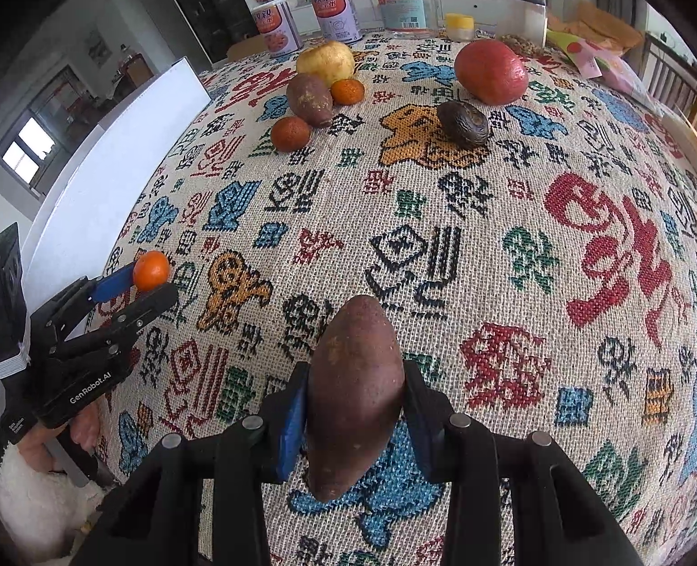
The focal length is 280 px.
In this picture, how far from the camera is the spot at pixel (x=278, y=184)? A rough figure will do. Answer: Roughly 0.19 meters.
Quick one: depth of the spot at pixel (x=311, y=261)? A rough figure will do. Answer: Roughly 0.16 meters.
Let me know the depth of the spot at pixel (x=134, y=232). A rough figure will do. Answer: Roughly 0.23 meters.
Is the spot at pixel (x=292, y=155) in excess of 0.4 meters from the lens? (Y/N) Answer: N.
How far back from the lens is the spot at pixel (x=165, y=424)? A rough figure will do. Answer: Roughly 0.14 meters.
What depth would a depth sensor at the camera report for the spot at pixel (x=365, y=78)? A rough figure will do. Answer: Roughly 0.25 meters.
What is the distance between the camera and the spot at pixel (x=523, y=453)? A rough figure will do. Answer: Roughly 0.06 meters.
